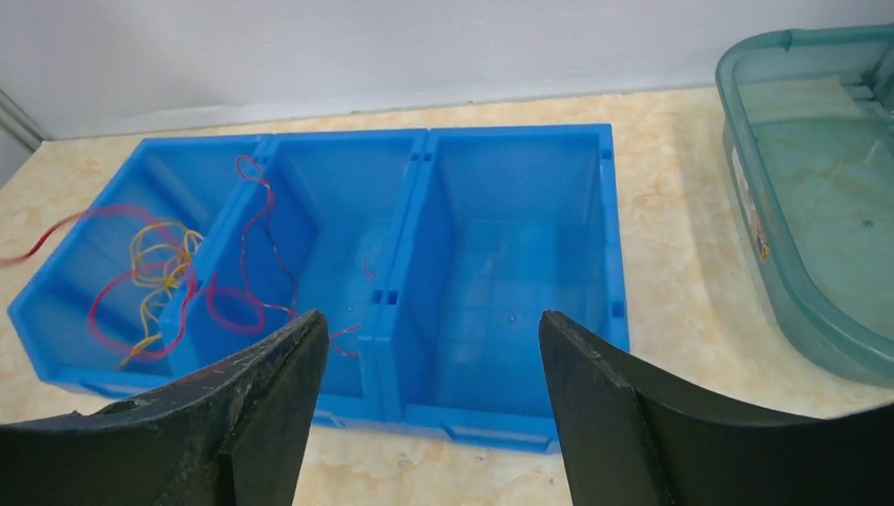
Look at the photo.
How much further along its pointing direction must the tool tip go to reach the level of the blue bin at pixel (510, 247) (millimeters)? 213
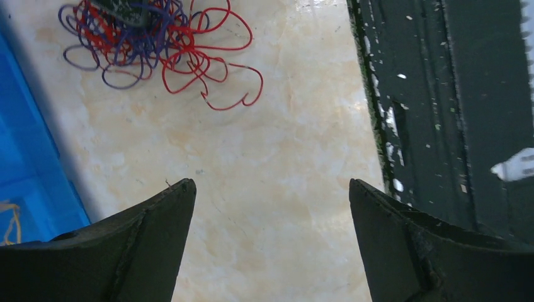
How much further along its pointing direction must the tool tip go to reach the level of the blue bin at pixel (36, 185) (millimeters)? 41
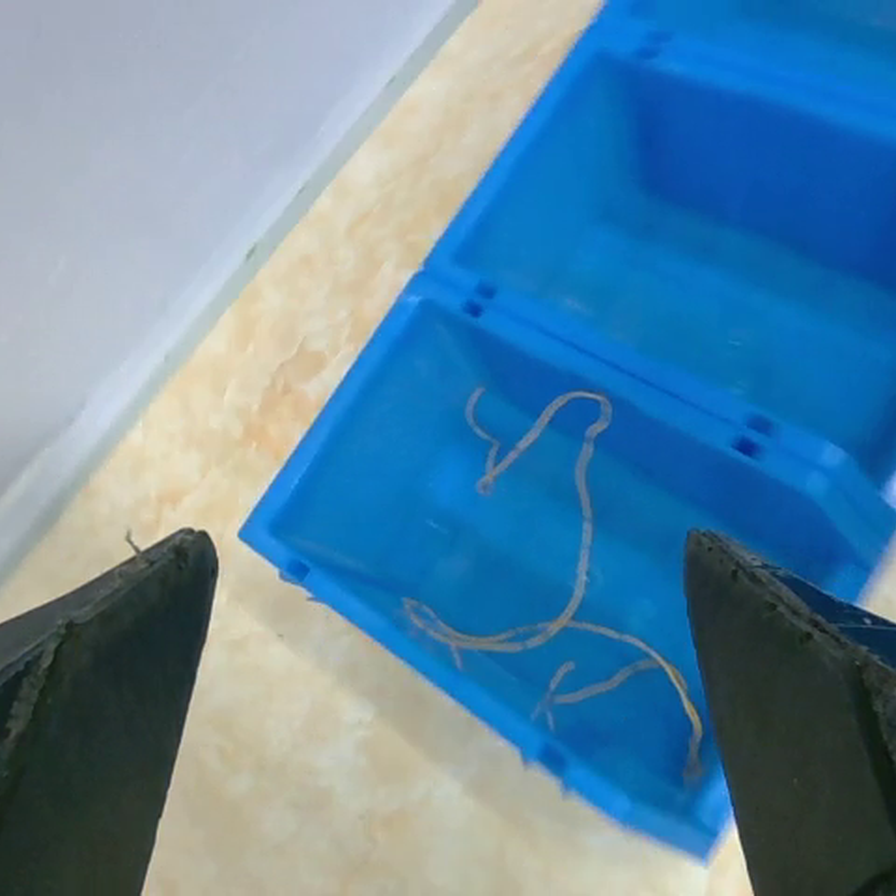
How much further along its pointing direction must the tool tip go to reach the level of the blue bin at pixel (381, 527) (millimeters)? 176
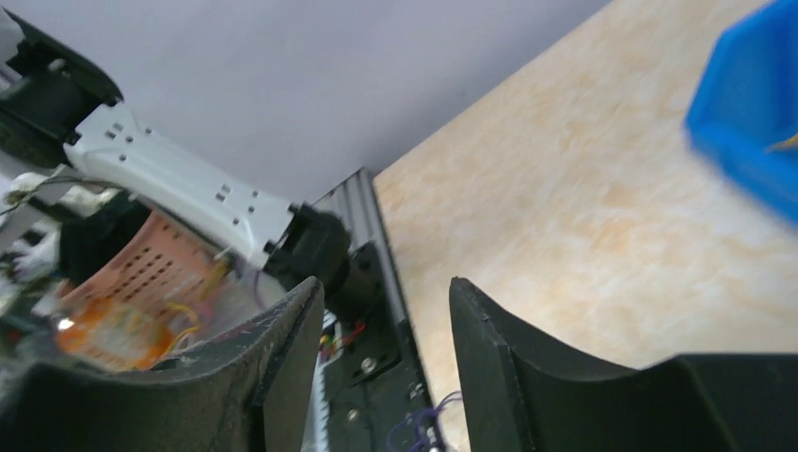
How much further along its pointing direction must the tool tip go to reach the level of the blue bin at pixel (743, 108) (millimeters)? 185
